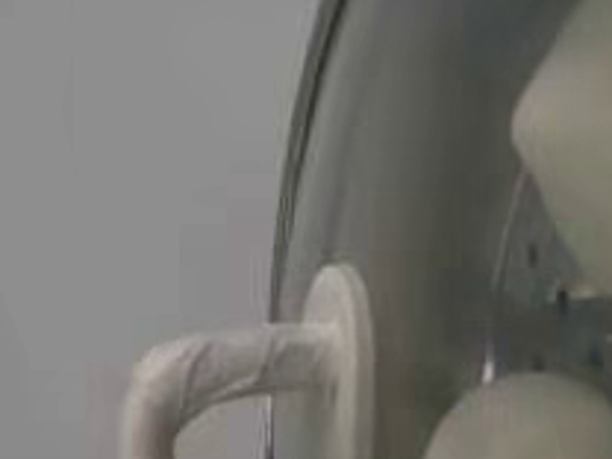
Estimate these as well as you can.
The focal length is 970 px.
(1) Estimate the camera's range to the surface at (107, 160).
[A] 52.3 cm
[B] 23.8 cm
[C] 114.7 cm
[D] 251.9 cm
Solution: A
(2) Range to the surface at (395, 207)?
[A] 62.6 cm
[B] 91.7 cm
[C] 42.7 cm
[D] 29.1 cm
Solution: D
(3) What is the distance between the surface at (316, 110) and the surface at (107, 160), measured point to point?
[A] 13.4 cm
[B] 26.4 cm
Solution: B
